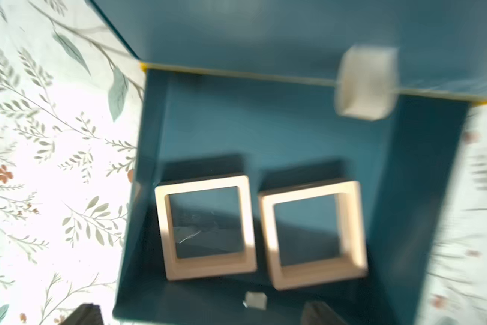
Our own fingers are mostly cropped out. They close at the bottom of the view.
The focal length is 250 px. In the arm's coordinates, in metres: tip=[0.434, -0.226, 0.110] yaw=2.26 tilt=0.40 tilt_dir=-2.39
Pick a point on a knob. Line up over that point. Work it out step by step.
Knob: pixel (253, 299)
Going straight down, the gripper lands at: (212, 229)
Offset right in the picture ≈ 0.030 m
Offset up in the picture ≈ -0.042 m
Picture right, in the arm's axes = (cos(yaw), sin(yaw)) = (cos(2.26), sin(2.26)) = (-0.636, 0.772)
Picture up, in the arm's axes = (-sin(yaw), cos(yaw)) = (-0.772, -0.636)
Move = offset right × picture right + offset up × picture up = 0.030 × (-0.636, 0.772) + (-0.042) × (-0.772, -0.636) = (0.013, 0.050) m
New position = tip + move = (0.434, -0.226) + (0.013, 0.050) = (0.447, -0.176) m
Distance to move = √(0.013² + 0.050²) = 0.052 m
Lined up to begin with (within 0.02 m)? 0.052 ≥ 0.02, so no
